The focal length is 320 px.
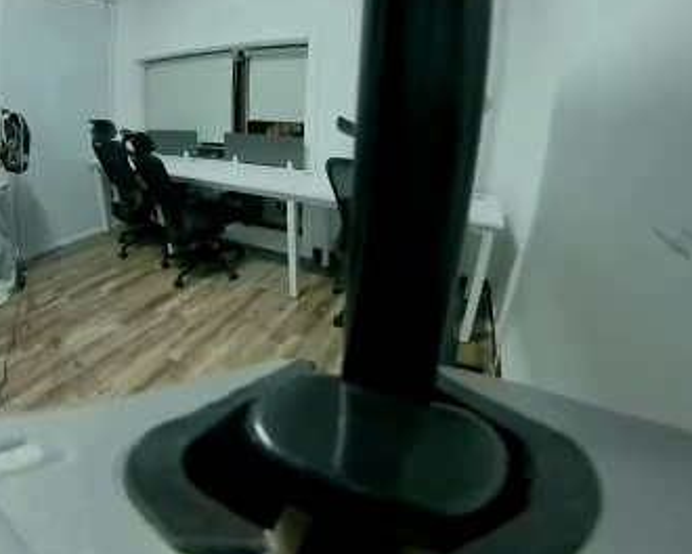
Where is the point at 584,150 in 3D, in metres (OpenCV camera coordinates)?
(0.728, -0.358, 0.764)

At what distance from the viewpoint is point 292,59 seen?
2.17 m

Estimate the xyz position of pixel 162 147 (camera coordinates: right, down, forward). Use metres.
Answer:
(-1.830, -1.200, 2.707)

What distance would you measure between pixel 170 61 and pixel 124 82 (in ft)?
1.88

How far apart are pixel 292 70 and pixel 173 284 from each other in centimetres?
192.9

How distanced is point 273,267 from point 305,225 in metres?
0.43

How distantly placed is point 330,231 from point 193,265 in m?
1.11

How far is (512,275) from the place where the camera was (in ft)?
5.17

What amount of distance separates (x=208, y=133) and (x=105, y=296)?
1.76m

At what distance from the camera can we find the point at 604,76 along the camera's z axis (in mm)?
595

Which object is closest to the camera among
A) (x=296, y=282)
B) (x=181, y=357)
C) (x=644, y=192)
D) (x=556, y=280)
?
(x=644, y=192)

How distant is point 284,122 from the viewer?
2.46 meters

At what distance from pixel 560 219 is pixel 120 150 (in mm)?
2802

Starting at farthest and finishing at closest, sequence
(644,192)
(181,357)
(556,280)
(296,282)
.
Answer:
(296,282), (181,357), (556,280), (644,192)

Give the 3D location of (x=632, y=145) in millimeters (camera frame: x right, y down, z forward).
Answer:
(632, -259, 504)

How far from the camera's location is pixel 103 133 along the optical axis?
194.7cm

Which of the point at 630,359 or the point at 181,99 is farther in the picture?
the point at 181,99

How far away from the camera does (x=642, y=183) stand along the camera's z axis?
1.548 ft

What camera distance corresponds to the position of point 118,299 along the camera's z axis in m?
1.97

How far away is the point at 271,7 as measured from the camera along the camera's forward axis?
1.88m

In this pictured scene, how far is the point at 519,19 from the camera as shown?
1.41 metres

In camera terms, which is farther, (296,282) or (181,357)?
(296,282)
